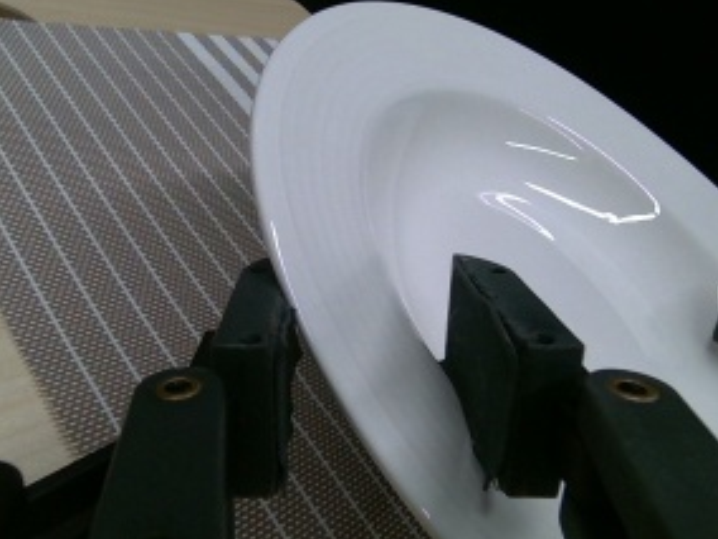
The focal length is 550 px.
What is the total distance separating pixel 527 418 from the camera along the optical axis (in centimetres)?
7.8

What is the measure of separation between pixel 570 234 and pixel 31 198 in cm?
19.7

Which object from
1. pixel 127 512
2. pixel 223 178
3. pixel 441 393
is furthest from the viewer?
pixel 223 178

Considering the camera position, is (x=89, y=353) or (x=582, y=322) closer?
(x=89, y=353)

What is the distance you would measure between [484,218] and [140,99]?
0.176m

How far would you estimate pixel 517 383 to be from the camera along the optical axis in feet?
0.252

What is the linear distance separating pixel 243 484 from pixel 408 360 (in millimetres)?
35

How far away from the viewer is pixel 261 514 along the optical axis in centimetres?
15.6

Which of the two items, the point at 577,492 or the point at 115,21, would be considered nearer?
the point at 577,492

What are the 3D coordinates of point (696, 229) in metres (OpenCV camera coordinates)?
(0.127, -0.015, 0.213)

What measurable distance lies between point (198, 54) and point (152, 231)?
0.152 m

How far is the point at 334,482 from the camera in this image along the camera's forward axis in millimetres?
174

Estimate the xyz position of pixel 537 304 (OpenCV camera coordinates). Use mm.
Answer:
(27, 6, 86)

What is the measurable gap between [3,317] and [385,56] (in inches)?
5.46

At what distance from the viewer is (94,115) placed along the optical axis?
0.779 feet

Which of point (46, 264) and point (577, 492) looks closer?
point (577, 492)

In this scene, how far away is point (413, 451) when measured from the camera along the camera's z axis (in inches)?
3.34

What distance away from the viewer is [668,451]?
0.203 feet

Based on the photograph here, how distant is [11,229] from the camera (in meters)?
0.179

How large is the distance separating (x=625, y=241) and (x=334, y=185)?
0.470 ft

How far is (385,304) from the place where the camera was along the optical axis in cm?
10.1

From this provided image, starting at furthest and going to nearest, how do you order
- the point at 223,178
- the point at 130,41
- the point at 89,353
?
the point at 130,41 → the point at 223,178 → the point at 89,353

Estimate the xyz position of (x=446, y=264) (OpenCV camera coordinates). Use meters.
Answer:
(0.027, -0.002, 0.172)
